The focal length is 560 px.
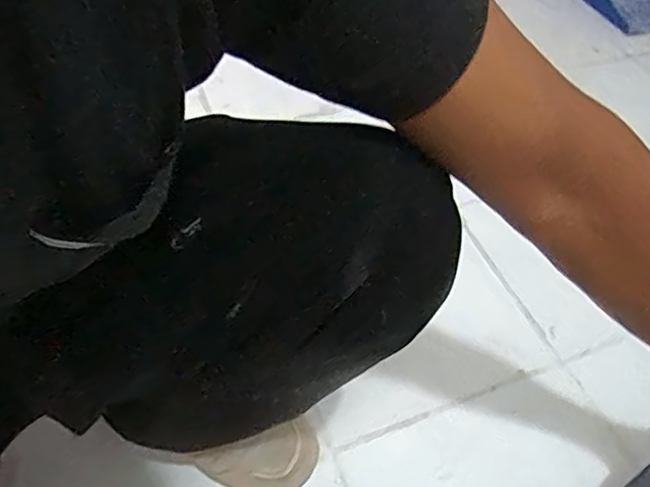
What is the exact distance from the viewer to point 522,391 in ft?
2.091

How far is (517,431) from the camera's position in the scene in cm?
60.6

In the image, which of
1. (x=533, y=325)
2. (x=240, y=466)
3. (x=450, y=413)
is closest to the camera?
(x=240, y=466)

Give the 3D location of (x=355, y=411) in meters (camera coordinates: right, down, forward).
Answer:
(0.037, 0.190, 0.637)

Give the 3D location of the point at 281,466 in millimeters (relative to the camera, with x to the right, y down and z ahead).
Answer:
(-39, 218, 563)

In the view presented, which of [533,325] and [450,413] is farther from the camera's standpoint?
[533,325]

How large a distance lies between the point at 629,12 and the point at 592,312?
45.26 inches

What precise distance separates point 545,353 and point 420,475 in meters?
0.224

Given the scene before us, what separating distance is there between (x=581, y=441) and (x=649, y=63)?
3.435ft

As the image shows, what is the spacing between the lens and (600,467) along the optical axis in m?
0.563

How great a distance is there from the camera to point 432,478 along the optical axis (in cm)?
58.6

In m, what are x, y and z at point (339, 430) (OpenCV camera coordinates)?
(0.019, 0.207, 0.626)

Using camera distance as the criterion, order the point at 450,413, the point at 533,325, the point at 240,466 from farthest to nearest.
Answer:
the point at 533,325, the point at 450,413, the point at 240,466

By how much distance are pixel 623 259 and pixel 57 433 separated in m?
0.585

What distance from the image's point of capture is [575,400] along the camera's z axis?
2.063 ft

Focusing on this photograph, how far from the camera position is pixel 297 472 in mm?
571

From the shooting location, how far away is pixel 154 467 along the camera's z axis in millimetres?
619

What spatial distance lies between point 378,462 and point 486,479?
0.384 ft

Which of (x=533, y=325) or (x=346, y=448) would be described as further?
(x=533, y=325)

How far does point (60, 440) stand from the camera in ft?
2.089

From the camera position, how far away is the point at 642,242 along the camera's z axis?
313 mm

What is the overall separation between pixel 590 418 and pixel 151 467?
481 mm

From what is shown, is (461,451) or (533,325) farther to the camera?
(533,325)
